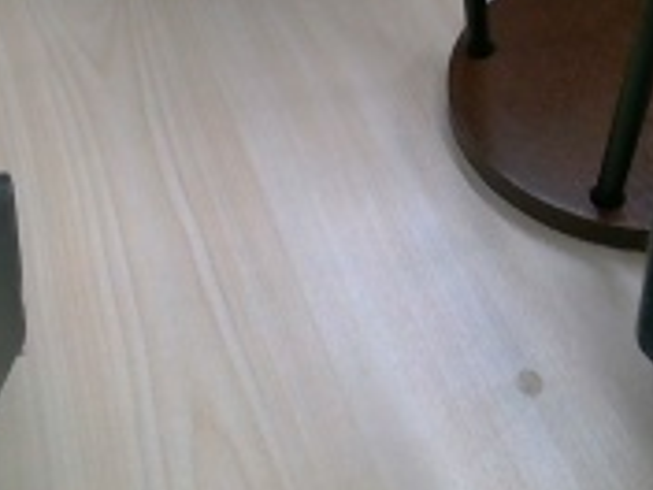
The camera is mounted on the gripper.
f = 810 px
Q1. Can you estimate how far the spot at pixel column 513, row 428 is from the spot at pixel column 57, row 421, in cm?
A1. 11.6 centimeters

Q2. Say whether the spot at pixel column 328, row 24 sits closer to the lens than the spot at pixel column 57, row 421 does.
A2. No

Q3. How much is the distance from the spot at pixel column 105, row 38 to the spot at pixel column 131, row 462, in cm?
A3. 16.5 centimeters

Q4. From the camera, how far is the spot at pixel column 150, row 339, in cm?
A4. 22.4 centimeters

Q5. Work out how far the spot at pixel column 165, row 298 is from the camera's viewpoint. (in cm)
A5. 23.1 centimeters

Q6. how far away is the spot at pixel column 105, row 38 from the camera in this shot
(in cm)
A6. 29.7 centimeters

